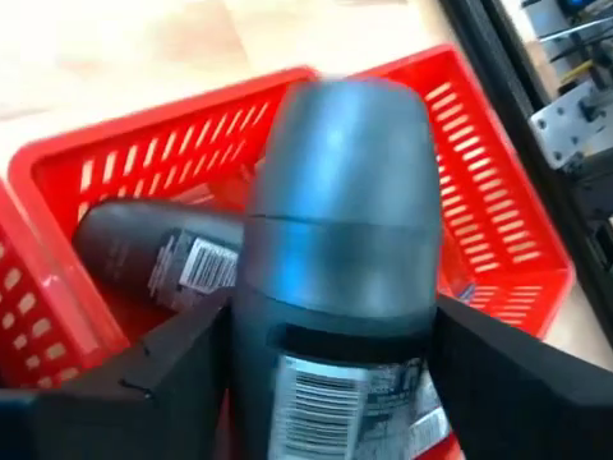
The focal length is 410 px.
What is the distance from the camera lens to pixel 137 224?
5.21 inches

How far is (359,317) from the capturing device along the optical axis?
0.253 feet

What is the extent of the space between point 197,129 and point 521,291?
0.663 feet

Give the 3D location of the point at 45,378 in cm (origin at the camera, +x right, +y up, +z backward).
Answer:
(-7.2, -4.1, -11.0)

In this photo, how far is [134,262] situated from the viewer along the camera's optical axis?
0.438 ft

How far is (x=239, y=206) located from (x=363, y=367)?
0.132m

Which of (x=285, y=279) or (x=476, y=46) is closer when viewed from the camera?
(x=285, y=279)

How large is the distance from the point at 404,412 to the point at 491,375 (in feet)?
0.064

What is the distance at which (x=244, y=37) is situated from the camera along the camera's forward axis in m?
0.233

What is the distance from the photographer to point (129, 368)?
6.3 cm

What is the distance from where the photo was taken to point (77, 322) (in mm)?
94

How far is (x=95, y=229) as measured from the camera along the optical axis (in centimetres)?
13.4

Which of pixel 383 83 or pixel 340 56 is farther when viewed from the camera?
pixel 340 56

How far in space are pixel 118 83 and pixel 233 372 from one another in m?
0.147

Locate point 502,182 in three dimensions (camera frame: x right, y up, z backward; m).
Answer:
(0.113, 0.028, -0.244)

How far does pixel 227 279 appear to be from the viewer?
138 mm

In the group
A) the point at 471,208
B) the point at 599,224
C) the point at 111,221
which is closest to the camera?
the point at 111,221

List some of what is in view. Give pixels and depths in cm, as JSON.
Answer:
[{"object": "grey oval container", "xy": [339, 243], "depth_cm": 7.8}, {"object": "dark container", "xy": [153, 261], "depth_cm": 13.3}]
